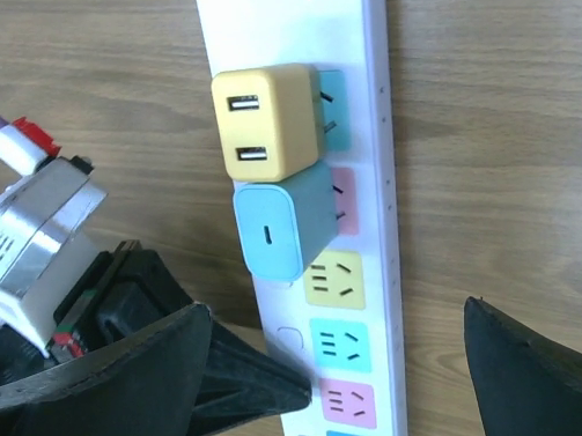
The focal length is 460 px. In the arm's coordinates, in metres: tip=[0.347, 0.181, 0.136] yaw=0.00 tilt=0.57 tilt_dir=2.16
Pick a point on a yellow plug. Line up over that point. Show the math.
Yellow plug: pixel (269, 106)
Spot straight below the gripper: (409, 213)
Error right in the picture ≈ -0.033 m
Error up in the picture ≈ 0.061 m
Picture right, in the arm's axes = (cos(yaw), sin(yaw)) = (cos(0.00), sin(0.00)) = (1.000, 0.000)
Picture up, in the arm's axes = (-sin(yaw), cos(yaw)) = (0.000, 1.000)
Move = error right · picture right + error up · picture up = -0.033 · (1.000, 0.000) + 0.061 · (0.000, 1.000) = (-0.033, 0.061) m
Goal = tip + move = (0.347, 0.181) + (-0.033, 0.061) = (0.314, 0.242) m
Distance to move = √((-0.033)² + 0.061²) = 0.069 m
Lined up already (within 0.02 m)? 0.069 ≥ 0.02, so no
